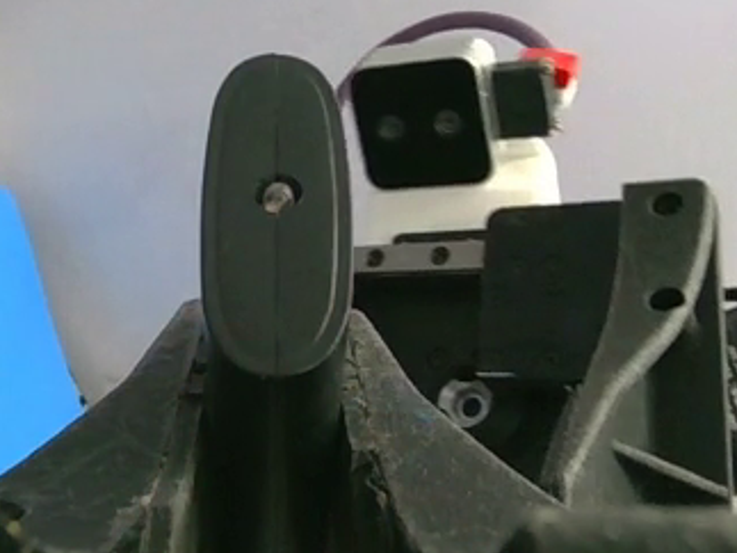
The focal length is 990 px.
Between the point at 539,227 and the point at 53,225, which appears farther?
the point at 53,225

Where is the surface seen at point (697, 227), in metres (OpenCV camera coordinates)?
(0.079, -0.012, 0.244)

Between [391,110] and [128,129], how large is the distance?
1.692 ft

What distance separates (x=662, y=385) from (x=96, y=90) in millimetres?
622

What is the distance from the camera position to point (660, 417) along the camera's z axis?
0.773 ft

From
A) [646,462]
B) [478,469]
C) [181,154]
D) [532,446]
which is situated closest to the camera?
[478,469]

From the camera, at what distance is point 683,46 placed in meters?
0.720

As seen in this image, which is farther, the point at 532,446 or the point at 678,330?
the point at 532,446

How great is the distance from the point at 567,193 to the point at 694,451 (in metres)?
0.551

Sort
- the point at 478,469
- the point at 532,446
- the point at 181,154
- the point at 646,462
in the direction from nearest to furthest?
the point at 478,469 → the point at 646,462 → the point at 532,446 → the point at 181,154

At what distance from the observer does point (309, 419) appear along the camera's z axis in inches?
3.64

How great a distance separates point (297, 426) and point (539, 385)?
175mm

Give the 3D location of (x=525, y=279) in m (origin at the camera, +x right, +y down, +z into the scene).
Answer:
(0.042, 0.001, 0.271)

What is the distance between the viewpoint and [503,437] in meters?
0.264

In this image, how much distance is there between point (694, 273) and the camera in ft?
0.770

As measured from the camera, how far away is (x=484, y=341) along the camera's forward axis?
268 mm

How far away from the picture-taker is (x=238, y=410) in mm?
91

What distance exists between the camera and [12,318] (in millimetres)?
730

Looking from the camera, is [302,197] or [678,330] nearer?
[302,197]

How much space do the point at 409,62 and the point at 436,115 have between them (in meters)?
0.018

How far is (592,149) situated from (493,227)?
49.9cm

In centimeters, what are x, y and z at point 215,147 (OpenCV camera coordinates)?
(-1.5, -1.3, 9.6)

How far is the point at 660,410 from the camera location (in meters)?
0.236
